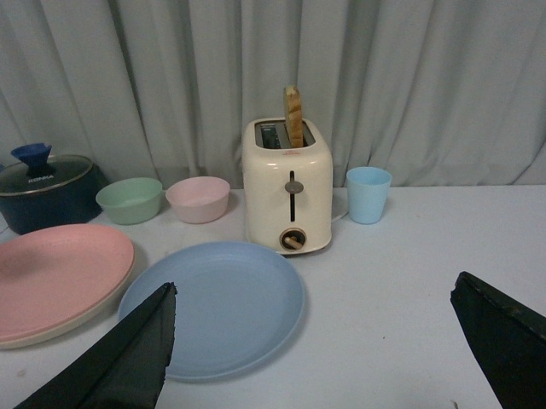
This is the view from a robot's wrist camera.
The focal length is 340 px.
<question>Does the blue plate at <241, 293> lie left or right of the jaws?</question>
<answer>left</answer>
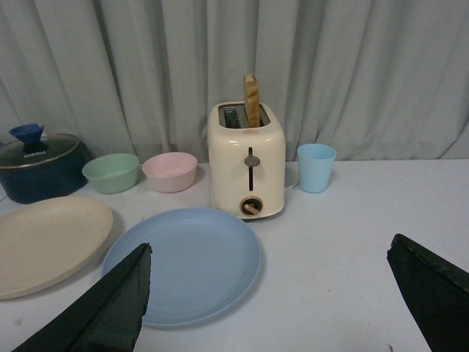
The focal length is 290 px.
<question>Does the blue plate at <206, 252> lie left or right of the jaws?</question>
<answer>left</answer>
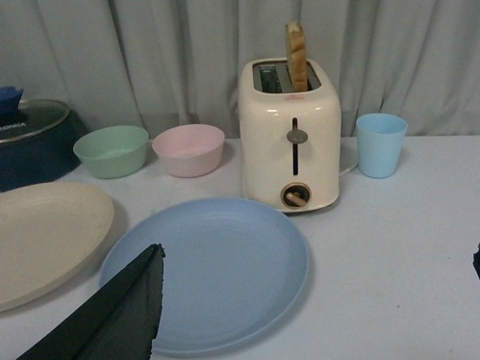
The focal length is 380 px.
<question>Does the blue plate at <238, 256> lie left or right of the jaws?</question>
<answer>left</answer>
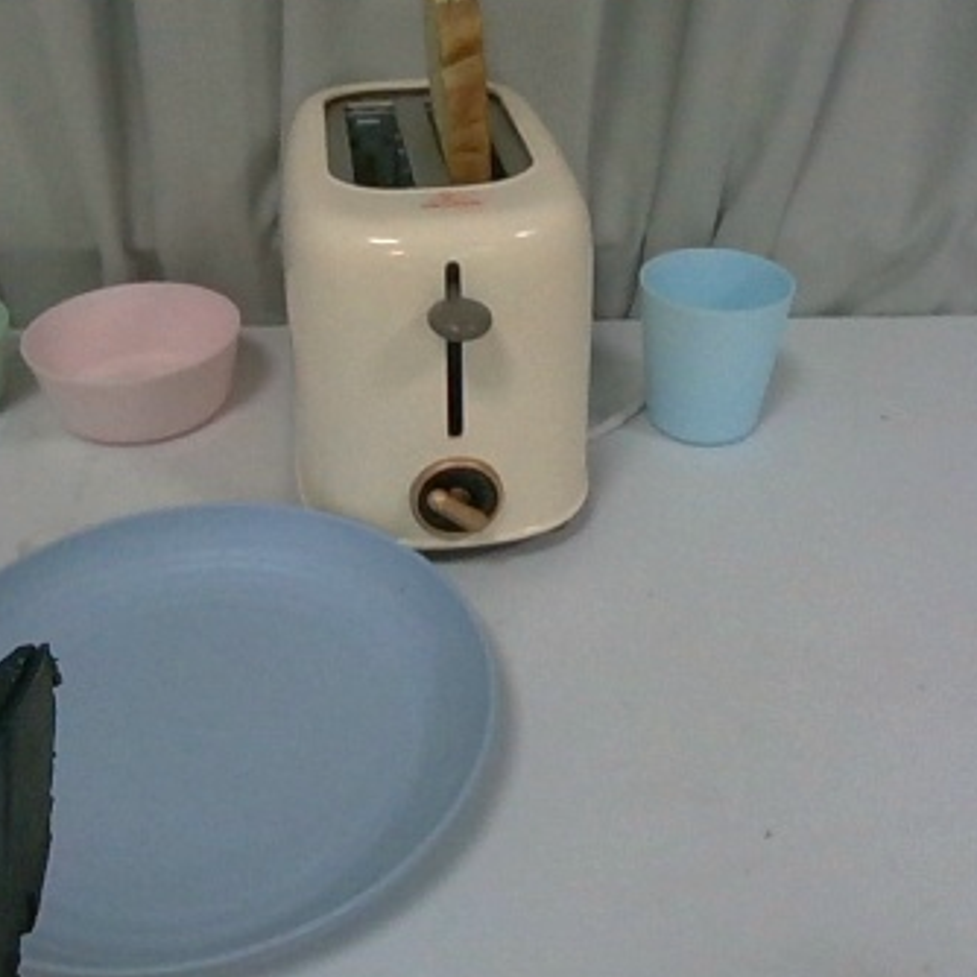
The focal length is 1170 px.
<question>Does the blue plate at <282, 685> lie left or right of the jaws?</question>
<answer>left</answer>
